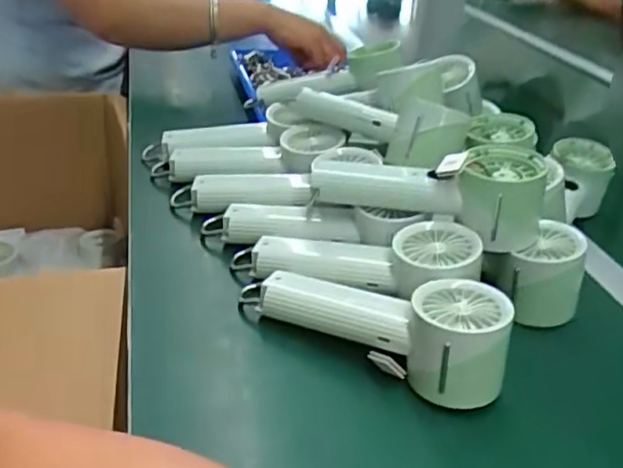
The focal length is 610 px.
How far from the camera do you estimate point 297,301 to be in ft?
1.451

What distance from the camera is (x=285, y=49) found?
879 mm

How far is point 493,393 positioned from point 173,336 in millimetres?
227

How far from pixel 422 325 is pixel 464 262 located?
0.212ft

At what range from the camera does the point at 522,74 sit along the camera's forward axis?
1880 millimetres

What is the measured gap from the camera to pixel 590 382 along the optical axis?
15.95 inches

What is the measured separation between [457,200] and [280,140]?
0.628ft

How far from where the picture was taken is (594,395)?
396 millimetres

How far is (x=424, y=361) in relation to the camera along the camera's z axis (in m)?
0.385

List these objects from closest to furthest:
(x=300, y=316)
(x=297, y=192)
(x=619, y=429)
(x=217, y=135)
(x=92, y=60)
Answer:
(x=619, y=429) → (x=300, y=316) → (x=297, y=192) → (x=217, y=135) → (x=92, y=60)

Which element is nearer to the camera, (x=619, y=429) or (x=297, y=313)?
(x=619, y=429)

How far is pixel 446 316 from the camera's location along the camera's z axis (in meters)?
0.384

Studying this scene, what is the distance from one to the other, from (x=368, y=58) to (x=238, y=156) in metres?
0.208

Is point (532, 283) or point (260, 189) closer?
point (532, 283)

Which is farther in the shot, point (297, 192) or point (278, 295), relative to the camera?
point (297, 192)

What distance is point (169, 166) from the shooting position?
0.607 meters

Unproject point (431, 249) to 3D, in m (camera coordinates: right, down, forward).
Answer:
(0.086, 0.011, 0.439)

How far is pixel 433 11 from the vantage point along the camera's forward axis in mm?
842

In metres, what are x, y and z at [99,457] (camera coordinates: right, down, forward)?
(-0.092, 0.097, 0.266)

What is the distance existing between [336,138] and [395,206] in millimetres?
129

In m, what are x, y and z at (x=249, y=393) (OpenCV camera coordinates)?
(-0.040, 0.103, 0.398)

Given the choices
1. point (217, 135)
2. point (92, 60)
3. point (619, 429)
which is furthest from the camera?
point (92, 60)

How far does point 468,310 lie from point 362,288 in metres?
0.084
